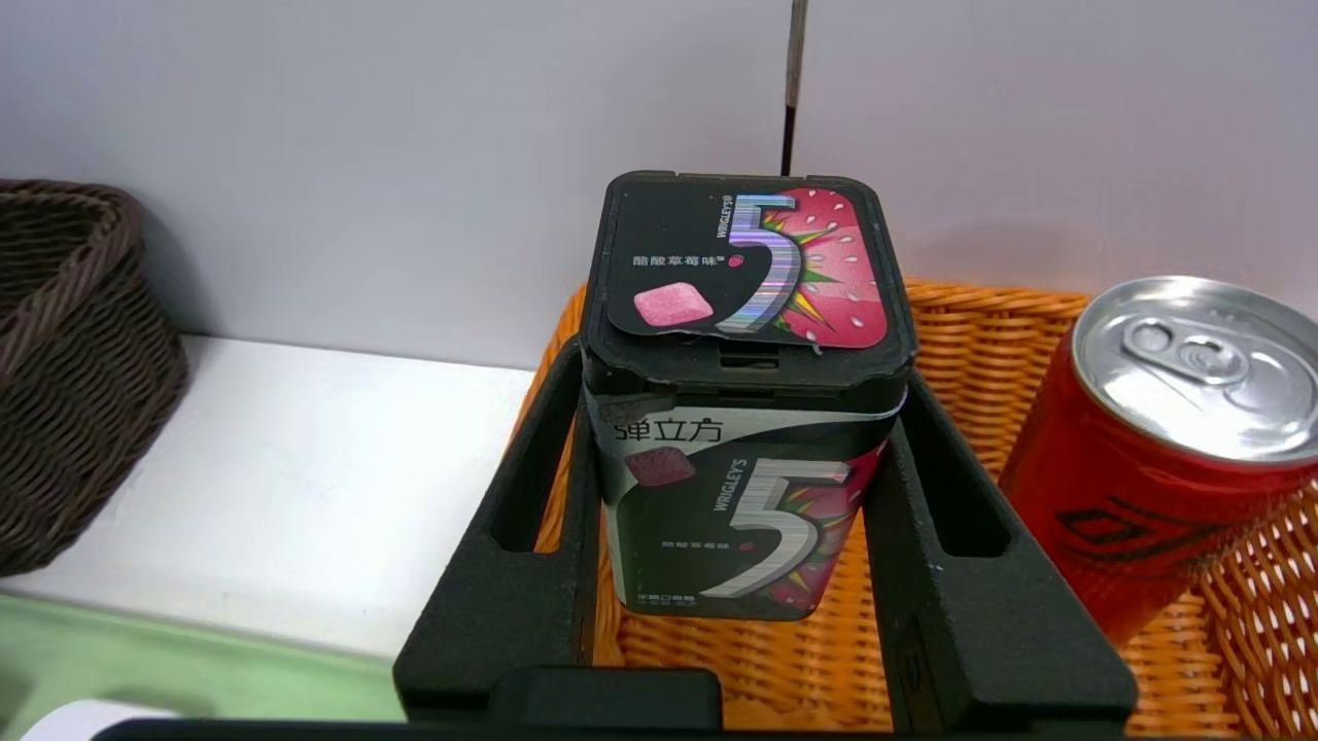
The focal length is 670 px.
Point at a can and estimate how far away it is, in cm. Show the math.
Location: (1165, 443)
Opposite edges: (1075, 323), (1253, 527)
Span in the image = √((1253 - 1075)² + (527 - 323)²) = 271 px
Actual span ≈ 5.8 cm
Distance = focal length · actual span / span in the image = 670 · 5.8 / 271 = 14.3 cm
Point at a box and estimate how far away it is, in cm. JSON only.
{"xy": [741, 412], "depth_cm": 9.1}
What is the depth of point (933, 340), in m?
0.276
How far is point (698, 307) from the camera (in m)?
0.093
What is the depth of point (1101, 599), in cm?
18.5
